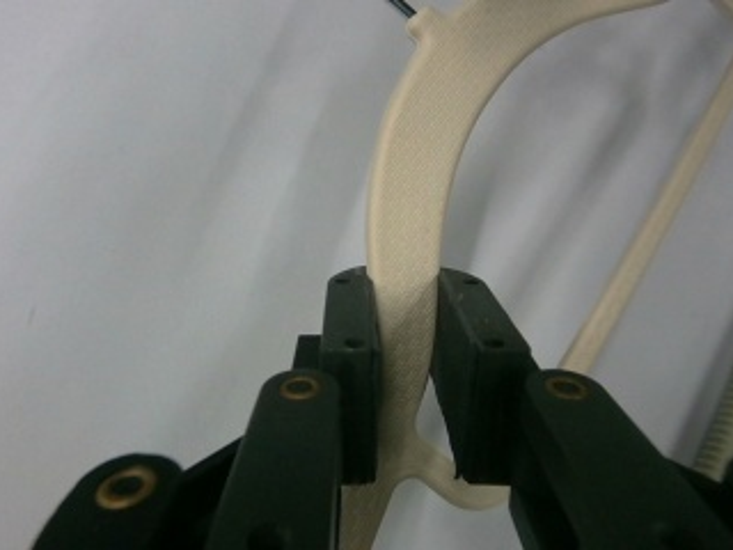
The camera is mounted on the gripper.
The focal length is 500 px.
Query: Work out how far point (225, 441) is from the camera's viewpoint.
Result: 12.8 cm
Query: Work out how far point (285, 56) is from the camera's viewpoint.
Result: 17.0 cm
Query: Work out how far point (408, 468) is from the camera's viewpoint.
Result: 10.1 cm
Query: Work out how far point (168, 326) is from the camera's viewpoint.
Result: 13.8 cm
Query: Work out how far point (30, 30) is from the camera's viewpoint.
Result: 17.3 cm
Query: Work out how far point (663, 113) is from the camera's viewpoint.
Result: 16.5 cm
